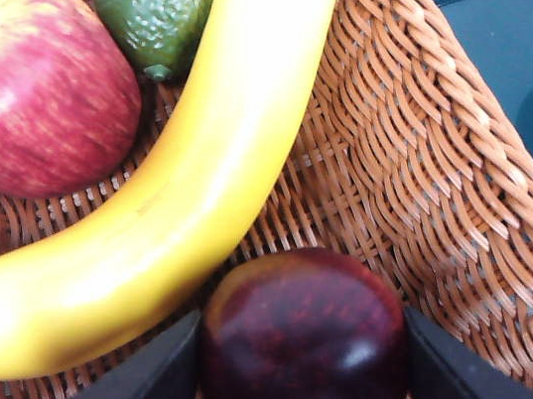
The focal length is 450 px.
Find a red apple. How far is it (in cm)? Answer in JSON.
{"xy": [304, 342], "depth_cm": 9.4}
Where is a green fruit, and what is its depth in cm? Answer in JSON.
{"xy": [154, 15], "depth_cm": 15.8}
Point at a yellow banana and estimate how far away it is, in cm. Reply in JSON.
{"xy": [72, 295], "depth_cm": 12.3}
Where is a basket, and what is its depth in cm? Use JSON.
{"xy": [410, 176], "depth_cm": 16.1}
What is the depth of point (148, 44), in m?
0.161
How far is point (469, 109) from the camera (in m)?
0.135
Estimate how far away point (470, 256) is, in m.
0.144
